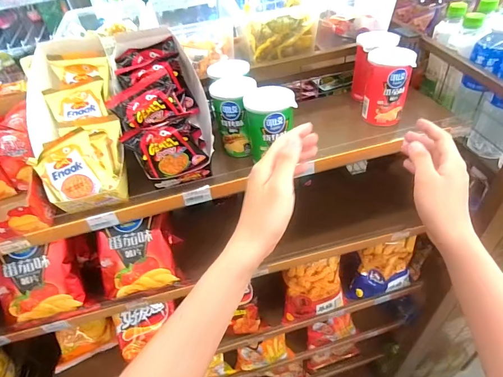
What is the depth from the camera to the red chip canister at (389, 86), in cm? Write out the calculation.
Edge pixels: (393, 46), (384, 126)
True span parallel to the image plane ≈ 13.7 cm
Span in the image = sqrt((393 - 384)^2 + (126 - 46)^2) = 81 px
Focal length ≈ 330 px
Depth = focal length * true span / span in the image = 330 * 13.7 / 81 = 55.8 cm
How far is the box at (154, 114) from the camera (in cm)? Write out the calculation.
Edge pixels: (135, 31), (185, 182)
True span parallel to the image plane ≈ 24.8 cm
Span in the image = sqrt((185 - 135)^2 + (182 - 31)^2) = 159 px
Depth = focal length * true span / span in the image = 330 * 24.8 / 159 = 51.5 cm
